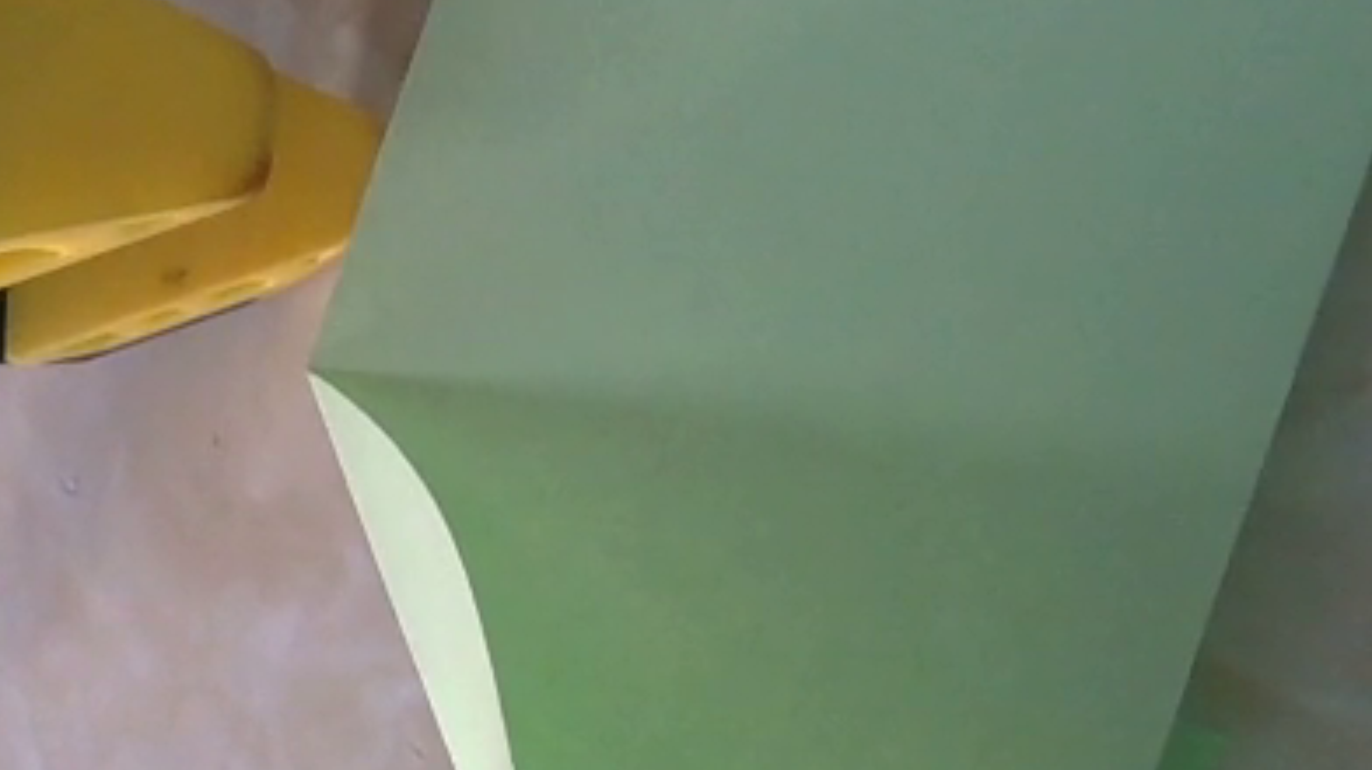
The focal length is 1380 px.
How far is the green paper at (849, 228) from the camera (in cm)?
14.6
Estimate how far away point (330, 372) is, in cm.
15.8
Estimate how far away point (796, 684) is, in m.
0.135
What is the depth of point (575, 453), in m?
0.145
